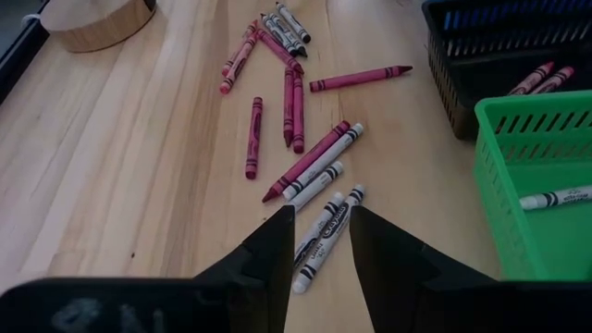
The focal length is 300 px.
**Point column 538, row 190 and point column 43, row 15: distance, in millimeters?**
563

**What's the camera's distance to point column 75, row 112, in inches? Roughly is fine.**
12

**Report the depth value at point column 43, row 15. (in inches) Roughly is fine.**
15

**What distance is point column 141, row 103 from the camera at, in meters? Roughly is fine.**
0.31

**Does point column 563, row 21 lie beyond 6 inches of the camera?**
Yes

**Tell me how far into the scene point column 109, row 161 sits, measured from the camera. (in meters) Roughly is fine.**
0.27

